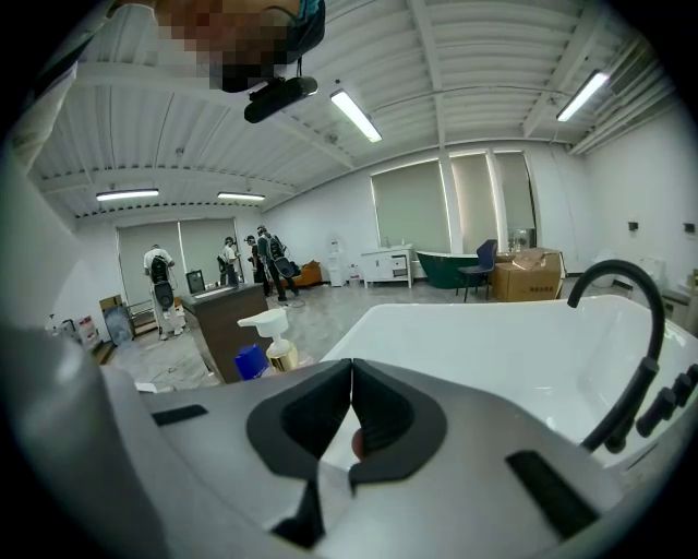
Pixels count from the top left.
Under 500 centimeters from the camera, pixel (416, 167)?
yes
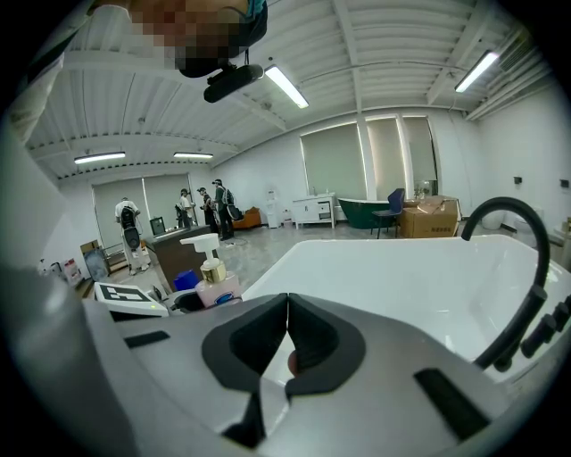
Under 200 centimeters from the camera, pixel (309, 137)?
no
